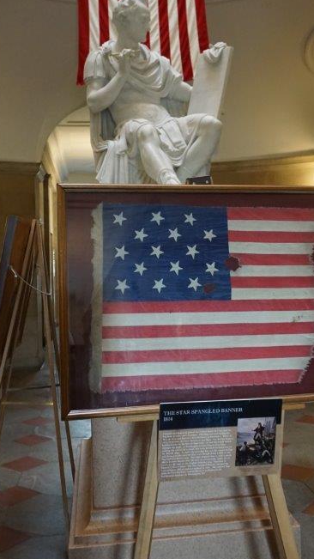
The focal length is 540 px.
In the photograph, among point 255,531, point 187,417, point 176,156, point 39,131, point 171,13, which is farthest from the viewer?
point 39,131

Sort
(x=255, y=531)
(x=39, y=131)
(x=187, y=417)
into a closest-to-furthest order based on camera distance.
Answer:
(x=187, y=417), (x=255, y=531), (x=39, y=131)

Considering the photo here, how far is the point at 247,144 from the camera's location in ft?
24.9

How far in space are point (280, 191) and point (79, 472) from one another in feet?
5.83

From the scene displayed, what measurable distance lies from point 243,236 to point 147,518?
0.79 metres

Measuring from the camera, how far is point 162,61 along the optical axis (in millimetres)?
2811

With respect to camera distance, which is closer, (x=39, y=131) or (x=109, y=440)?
(x=109, y=440)

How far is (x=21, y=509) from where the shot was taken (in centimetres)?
278

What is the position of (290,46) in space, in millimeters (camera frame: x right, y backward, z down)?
(1575, -6239, -2746)

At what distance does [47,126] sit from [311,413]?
16.3 ft

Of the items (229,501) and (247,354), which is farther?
(229,501)

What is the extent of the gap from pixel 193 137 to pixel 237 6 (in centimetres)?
423

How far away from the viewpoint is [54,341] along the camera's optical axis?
256 cm

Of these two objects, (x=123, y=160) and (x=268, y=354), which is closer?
(x=268, y=354)

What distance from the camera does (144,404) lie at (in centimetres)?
141

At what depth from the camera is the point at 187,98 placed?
9.66 feet

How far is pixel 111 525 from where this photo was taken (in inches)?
77.5

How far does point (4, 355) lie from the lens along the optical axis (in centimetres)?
230

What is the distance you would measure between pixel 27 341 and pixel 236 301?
637 cm

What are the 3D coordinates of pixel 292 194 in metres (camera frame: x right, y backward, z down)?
(0.40, -1.57, -0.25)

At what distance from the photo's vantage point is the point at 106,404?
1407 millimetres

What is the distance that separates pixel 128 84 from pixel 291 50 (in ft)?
14.1

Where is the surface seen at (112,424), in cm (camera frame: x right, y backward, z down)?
(-16, -201, 53)
